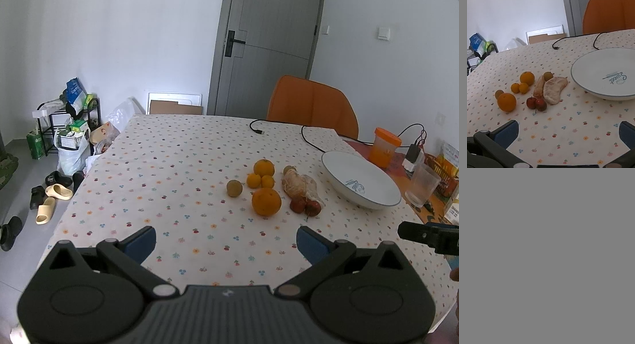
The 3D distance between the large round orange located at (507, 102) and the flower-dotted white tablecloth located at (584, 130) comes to 17.2 centimeters.
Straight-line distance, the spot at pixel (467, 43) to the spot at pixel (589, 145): 236.5 centimeters.
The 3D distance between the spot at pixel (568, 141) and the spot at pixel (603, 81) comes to 16.9 centimeters.
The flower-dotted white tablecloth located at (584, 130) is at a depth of 25.1 centimeters.
